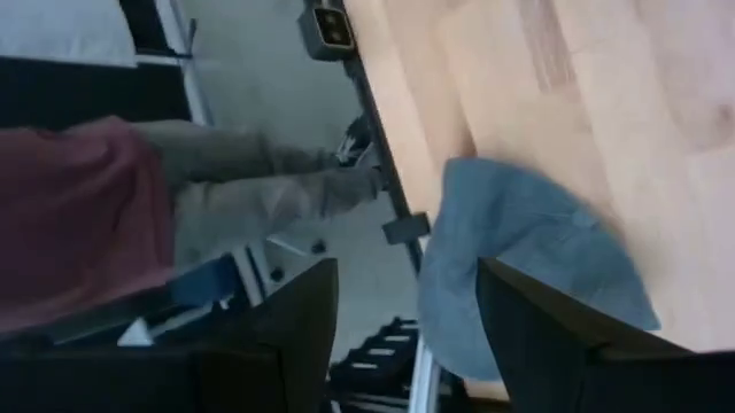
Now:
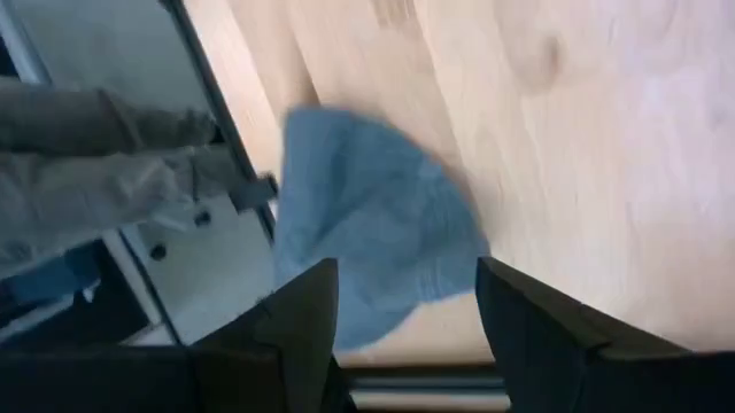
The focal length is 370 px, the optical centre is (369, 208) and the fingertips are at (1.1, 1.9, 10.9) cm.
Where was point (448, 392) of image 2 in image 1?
out of view
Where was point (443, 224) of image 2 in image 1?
[596, 266]
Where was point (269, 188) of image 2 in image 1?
[423, 226]
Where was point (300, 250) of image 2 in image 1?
[455, 280]
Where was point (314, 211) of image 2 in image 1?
[469, 247]
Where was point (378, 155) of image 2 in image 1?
[532, 201]
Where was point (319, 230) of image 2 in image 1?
[473, 264]
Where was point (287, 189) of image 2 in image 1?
[444, 228]
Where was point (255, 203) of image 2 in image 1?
[406, 239]
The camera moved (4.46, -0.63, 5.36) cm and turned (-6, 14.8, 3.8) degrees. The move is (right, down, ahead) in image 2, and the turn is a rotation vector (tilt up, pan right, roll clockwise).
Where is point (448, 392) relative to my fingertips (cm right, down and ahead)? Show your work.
Same point in image 1: out of view, so can't triangulate
Estimated depth ~ 32.4 cm
Right of the camera ~ 7.0 cm
Down from the camera ~ 16.3 cm
From the fingertips = (right, down, depth) - fingertips = (7.0, 16.3, 32.4) - (1.1, 1.9, 10.9) = (5.9, 14.4, 21.5) cm
Between the fingers? no
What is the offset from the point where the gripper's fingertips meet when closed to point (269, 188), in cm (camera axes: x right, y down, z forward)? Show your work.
Same point in image 1: (423, 226)
Lens distortion: small
Without the rotation = (423, 226) rotated by (6, -14.8, -3.8) degrees = (327, 187)
Disparity in x = 327 - 269 = 58 px
Pixels from centre = 327 - 369 = -42 px
Depth = (focal length * move right - pixels from centre * move ahead) / disparity = (370 * 4.46 - (-42) * 5.36) / 58 = (1650.2 - (-225.12)) / 58 = 1875.32 / 58 = 32.3 cm
Right of the camera = (x - centre x) * depth / focal length = (269 - 369) * 32.3 / 370 = -8.7 cm
Down from the camera = (y - centre y) * depth / focal length = (188 - 208) * 32.3 / 370 = -1.7 cm
From the fingertips = (right, down, depth) - fingertips = (-8.7, -1.7, 32.3) - (1.1, 1.9, 10.9) = (-9.8, -3.6, 21.4) cm
Between the fingers? no
